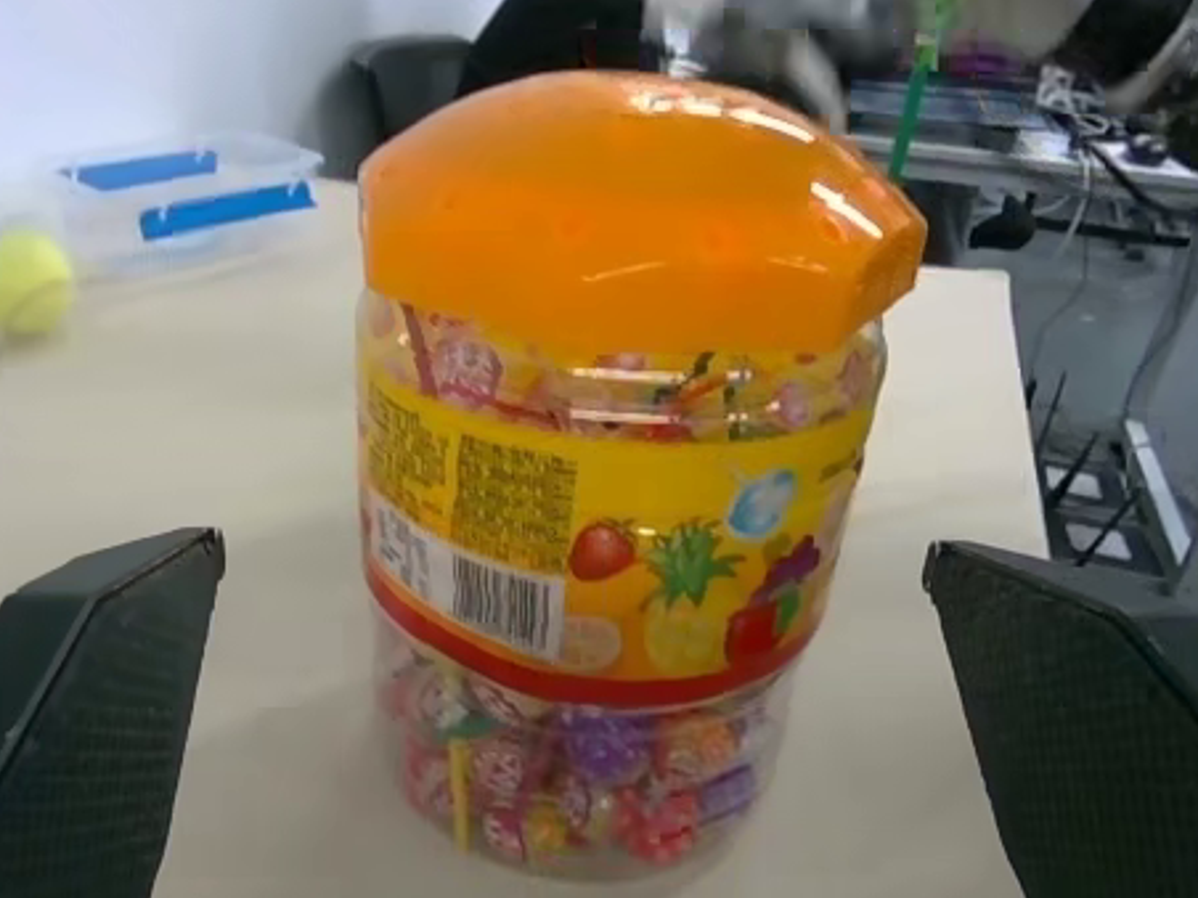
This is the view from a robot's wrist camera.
1. How long is the jar in reality?
195mm
2. The jar — how wide is it in reality?
113mm
3. Guess how far the jar is from the lens.
194mm
